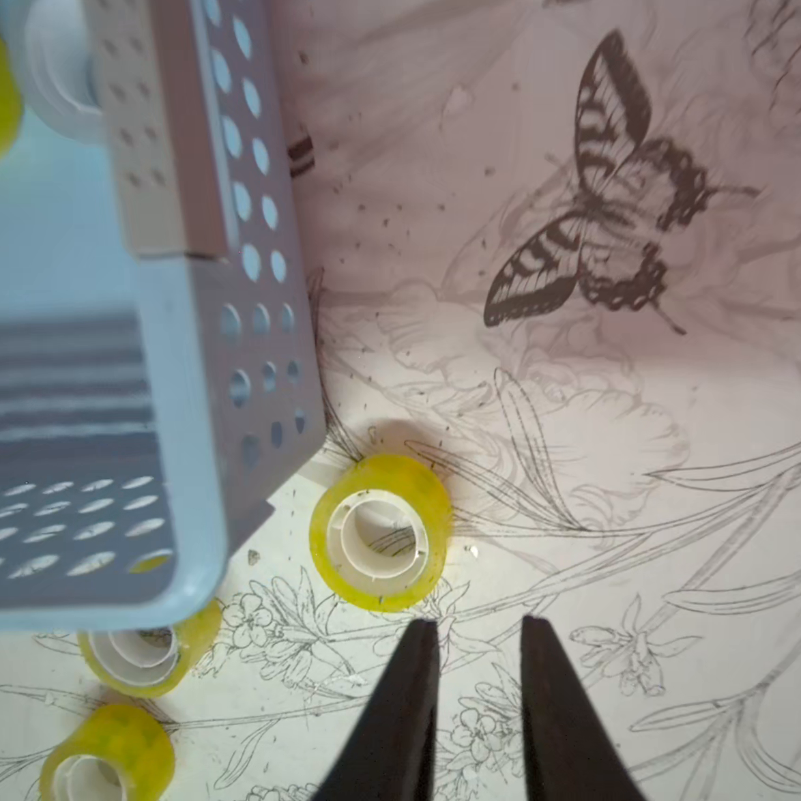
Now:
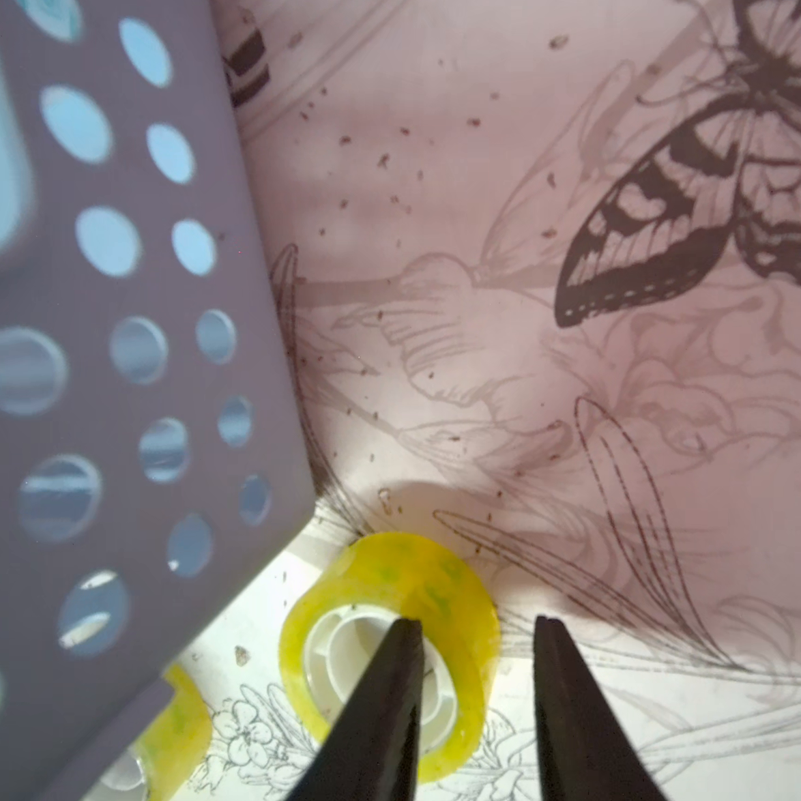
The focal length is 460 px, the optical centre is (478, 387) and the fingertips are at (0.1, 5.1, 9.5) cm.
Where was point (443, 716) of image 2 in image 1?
[411, 562]
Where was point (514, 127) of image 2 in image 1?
[464, 212]
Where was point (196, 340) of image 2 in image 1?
[279, 320]
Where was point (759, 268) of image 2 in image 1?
[591, 299]
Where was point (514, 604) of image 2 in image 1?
[454, 500]
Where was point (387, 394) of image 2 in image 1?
[378, 364]
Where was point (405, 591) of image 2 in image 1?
[399, 481]
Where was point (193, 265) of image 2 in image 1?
[278, 276]
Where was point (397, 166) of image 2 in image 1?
[393, 226]
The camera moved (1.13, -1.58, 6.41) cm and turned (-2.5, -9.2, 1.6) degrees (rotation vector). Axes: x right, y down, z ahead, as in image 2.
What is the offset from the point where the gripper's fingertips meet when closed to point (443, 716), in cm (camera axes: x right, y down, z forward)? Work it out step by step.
In image 1: (411, 562)
Lens distortion: small
Without the rotation = (411, 562) rotated by (2.5, 9.2, -1.6) degrees = (490, 539)
Parallax in y = 539 − 716 = -177 px
Pixels from centre = 539 − 387 = 152 px
Depth = (focal length × move down − pixels from centre × move ahead) / parallax = (460 × (-1.58) − 152 × 6.41) / (-177) = (-726.8 − 974.32) / (-177) = -1701.12 / (-177) = 9.6 cm
Right of the camera ≈ -0.7 cm
Down from the camera ≈ 6.4 cm
From the fingertips = (right, down, depth) − fingertips = (-0.7, 6.4, 9.6) − (0.1, 5.1, 9.5) = (-0.8, 1.3, 0.1) cm
If I closed now, would that point be between the fingertips? maybe
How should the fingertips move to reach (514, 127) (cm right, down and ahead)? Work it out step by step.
In image 1: (464, 212)
Lens distortion: small
Without the rotation = (464, 212) rotated by (2.5, 9.2, -1.6) degrees = (533, 187)
Parallax in y = 187 − 127 = 60 px
Pixels from centre = 187 − 387 = -200 px
Depth = (focal length × move down − pixels from centre × move ahead) / parallax = (460 × (-1.58) − (-200) × 6.41) / 60 = (-726.8 − (-1282)) / 60 = 555.2 / 60 = 9.3 cm
Right of the camera ≈ 0.7 cm
Down from the camera ≈ -4.9 cm
From the fingertips = (right, down, depth) − fingertips = (0.7, -4.9, 9.3) − (0.1, 5.1, 9.5) = (0.6, -10.0, -0.2) cm
If I closed now, would that point be between the fingertips? no
